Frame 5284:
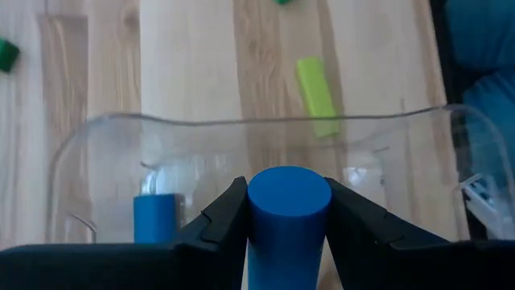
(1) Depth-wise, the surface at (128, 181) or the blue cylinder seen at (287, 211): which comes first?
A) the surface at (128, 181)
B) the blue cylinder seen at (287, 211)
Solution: B
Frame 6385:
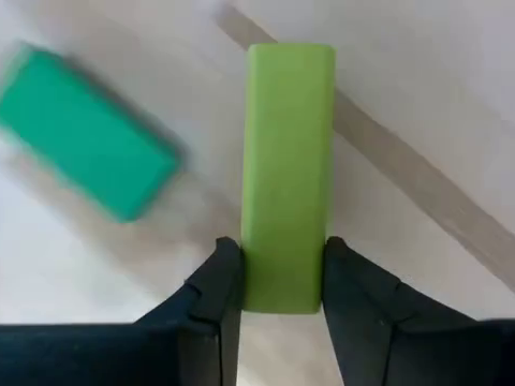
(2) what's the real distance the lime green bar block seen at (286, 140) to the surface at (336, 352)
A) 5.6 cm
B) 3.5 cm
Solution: A
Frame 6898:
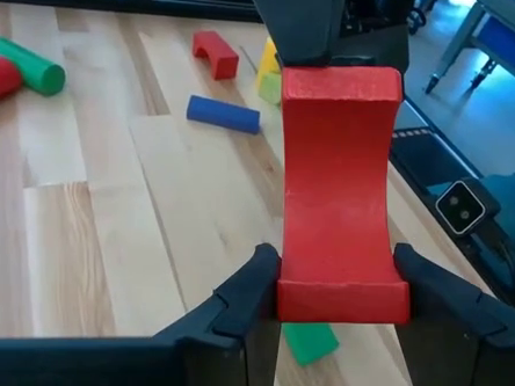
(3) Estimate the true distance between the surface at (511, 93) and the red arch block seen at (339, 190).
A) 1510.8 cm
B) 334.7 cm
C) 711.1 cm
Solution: B
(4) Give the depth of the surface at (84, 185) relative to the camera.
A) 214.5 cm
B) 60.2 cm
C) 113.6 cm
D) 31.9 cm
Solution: D
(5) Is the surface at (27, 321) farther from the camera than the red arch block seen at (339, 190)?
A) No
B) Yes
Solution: B
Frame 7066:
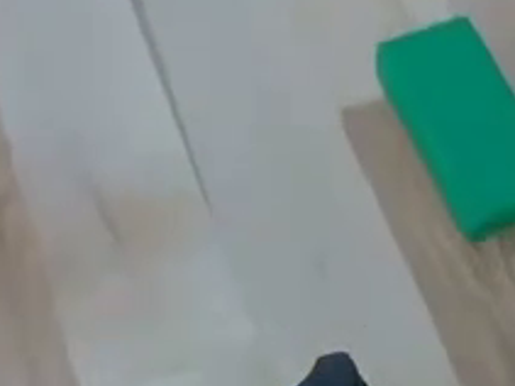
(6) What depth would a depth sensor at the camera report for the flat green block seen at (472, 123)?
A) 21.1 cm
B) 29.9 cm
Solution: A
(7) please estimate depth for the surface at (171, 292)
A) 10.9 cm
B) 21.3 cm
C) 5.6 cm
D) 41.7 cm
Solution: B
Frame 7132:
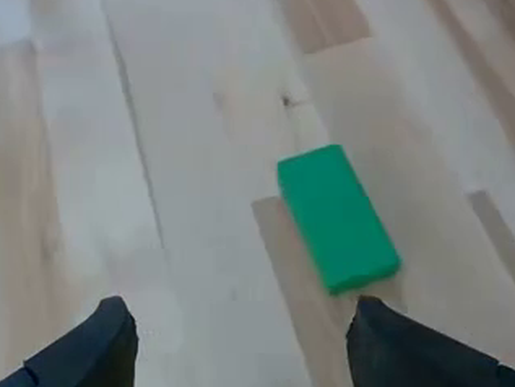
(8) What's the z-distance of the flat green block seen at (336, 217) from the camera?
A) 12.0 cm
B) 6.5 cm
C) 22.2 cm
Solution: C
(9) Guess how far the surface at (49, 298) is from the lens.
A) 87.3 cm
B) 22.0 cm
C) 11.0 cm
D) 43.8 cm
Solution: B
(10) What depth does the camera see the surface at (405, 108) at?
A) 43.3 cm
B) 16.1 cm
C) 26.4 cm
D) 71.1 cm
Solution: C
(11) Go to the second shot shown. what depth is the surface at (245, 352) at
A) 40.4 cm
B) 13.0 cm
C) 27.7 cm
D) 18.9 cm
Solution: B
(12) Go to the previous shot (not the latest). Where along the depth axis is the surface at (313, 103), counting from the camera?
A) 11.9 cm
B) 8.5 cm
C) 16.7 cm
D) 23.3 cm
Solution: D
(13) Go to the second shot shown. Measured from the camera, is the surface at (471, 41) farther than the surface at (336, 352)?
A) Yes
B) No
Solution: A
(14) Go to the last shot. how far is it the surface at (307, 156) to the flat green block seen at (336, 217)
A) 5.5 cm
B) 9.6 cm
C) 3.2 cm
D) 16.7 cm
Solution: C
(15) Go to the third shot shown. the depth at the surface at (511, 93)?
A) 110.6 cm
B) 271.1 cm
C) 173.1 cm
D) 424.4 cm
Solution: B
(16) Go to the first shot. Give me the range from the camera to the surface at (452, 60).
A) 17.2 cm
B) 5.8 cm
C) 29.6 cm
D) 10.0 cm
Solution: C
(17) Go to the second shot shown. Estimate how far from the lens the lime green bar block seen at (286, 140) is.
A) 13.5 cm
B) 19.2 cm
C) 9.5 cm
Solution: C
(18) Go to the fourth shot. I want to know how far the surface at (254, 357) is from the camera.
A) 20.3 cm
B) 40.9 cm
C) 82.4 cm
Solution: A
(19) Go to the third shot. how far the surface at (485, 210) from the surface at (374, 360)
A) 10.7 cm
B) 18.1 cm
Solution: B
